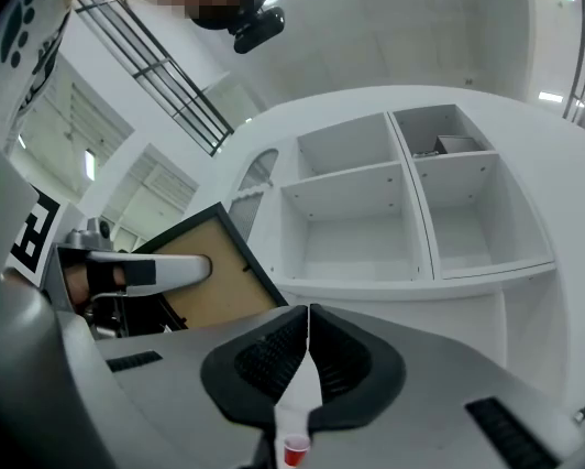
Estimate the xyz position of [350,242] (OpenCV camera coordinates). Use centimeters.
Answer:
(21.8, 3.3, 60.6)

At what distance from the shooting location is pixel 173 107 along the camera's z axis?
194.4cm

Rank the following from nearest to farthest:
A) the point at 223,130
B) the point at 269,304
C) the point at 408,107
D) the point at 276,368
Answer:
the point at 276,368, the point at 269,304, the point at 408,107, the point at 223,130

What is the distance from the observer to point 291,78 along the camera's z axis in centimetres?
198.1

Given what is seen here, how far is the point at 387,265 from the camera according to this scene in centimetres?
49.9

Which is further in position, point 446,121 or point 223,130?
point 223,130

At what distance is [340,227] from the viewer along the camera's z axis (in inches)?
25.82

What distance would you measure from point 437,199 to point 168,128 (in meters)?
2.862

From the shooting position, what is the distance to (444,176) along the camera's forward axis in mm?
354

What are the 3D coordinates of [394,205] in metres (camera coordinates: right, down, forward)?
(0.362, -0.100, 0.524)

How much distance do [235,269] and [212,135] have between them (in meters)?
3.290

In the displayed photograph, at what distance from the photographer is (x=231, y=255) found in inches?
6.51

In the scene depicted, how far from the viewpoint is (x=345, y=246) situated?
609 mm

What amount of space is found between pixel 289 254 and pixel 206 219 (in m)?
0.448

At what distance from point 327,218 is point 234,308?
0.591 meters

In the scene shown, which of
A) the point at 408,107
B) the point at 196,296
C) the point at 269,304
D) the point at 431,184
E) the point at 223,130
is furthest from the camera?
the point at 223,130

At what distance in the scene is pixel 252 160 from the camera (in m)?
0.810

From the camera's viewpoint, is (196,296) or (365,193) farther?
(365,193)

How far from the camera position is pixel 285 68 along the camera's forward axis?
186.7 cm

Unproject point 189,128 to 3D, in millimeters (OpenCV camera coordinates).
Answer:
(-1791, -1763, 2288)

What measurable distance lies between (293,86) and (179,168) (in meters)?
2.139

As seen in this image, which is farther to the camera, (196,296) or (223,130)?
(223,130)

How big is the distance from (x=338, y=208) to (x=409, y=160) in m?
0.308
